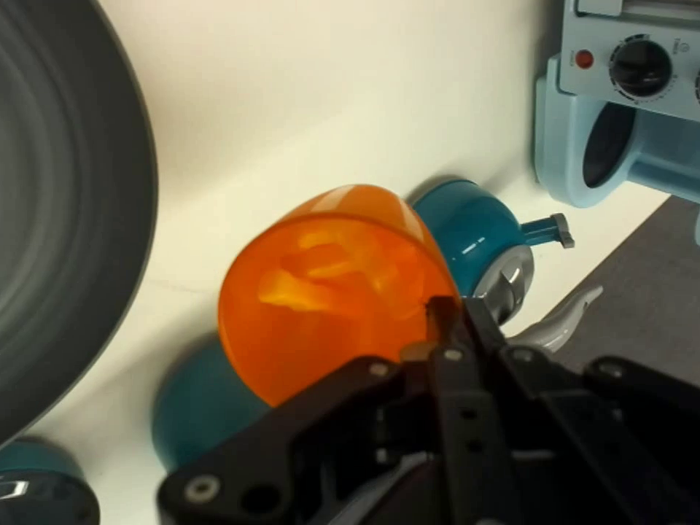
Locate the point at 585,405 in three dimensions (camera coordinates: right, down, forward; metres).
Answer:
(0.044, 0.027, 0.100)

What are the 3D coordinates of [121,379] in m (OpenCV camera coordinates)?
(-0.129, 0.066, 0.303)

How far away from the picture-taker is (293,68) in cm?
28.3

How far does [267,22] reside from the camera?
0.262 metres

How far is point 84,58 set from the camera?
0.216 meters

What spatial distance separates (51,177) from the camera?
22.9 cm

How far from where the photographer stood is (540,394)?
0.107 metres

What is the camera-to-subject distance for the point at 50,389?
250 millimetres

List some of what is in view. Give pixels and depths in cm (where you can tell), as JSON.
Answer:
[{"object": "orange cup", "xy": [331, 343]}, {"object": "plate", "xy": [99, 168], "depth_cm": 23.9}]

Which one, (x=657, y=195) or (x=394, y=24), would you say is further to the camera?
(x=657, y=195)

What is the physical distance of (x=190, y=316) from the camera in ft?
1.032

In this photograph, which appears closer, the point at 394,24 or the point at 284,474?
the point at 284,474

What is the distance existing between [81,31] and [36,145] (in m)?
0.049

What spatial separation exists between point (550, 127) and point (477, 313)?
329 mm

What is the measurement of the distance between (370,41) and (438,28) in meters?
0.055

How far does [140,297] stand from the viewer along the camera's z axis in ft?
0.942

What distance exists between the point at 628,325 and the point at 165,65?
3.875ft

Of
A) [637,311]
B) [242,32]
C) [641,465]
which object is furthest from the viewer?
[637,311]
